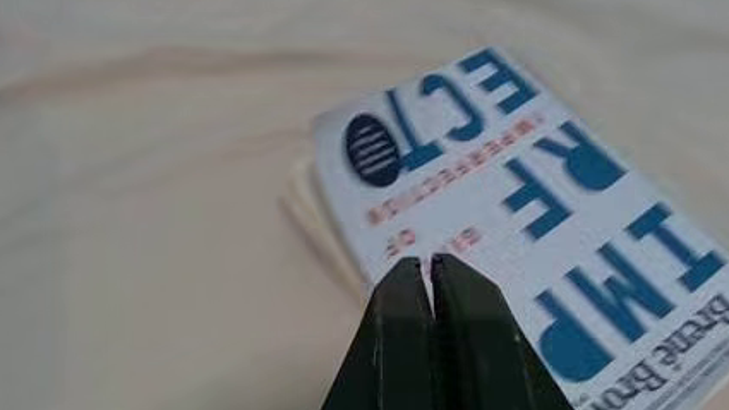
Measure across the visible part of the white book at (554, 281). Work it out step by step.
Physical size: about 18.9 cm
Edge pixels: (354, 101), (696, 409)
Size in pixels = sqrt((696 - 354)^2 + (409 - 101)^2) = 460 px
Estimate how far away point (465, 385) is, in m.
0.078
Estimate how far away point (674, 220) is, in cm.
31.6
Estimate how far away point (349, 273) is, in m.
0.334
